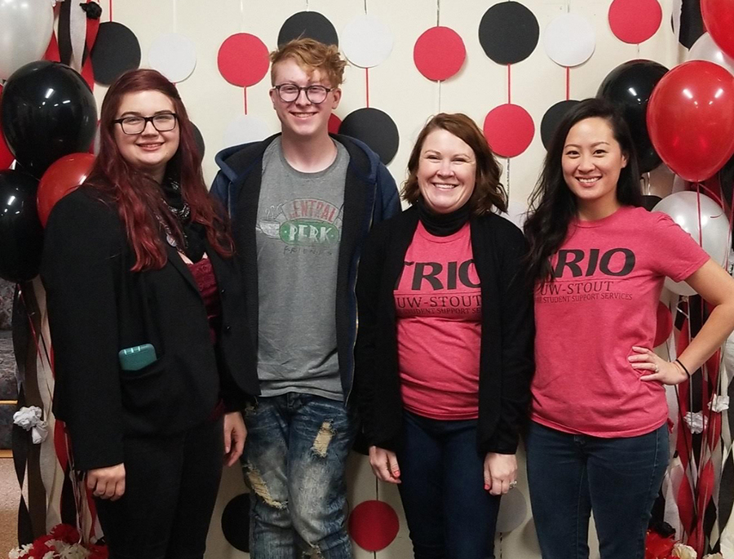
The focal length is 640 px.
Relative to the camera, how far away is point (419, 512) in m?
1.64

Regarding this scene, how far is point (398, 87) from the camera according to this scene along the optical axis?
2.02 m

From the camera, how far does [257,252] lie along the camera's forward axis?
170 cm

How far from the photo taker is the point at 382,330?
159 cm

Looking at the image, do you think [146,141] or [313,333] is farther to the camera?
[313,333]

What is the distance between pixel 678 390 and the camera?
1987 millimetres

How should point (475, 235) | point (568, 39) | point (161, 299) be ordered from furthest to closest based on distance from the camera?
point (568, 39)
point (475, 235)
point (161, 299)

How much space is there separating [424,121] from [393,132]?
0.10 meters

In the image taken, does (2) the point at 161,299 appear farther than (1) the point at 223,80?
No

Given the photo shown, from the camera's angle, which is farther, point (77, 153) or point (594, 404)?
point (77, 153)

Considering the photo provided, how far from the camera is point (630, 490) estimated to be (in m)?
1.48

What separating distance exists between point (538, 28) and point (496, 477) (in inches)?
53.2

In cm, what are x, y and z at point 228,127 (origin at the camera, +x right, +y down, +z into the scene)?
(-44, -48, 203)

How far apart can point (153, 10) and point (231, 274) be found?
3.33 feet

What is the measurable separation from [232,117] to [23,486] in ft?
4.54

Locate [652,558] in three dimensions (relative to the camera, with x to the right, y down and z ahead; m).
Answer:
(0.84, 0.82, 1.89)

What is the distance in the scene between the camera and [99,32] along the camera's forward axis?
6.61ft

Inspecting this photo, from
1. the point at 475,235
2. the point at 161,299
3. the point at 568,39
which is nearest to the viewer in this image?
the point at 161,299

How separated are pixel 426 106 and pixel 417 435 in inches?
40.4

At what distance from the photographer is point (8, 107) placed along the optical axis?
1691 mm

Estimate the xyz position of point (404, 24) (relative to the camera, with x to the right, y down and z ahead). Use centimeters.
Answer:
(12, -80, 200)

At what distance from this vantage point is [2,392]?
377 cm

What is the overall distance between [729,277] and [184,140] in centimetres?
132
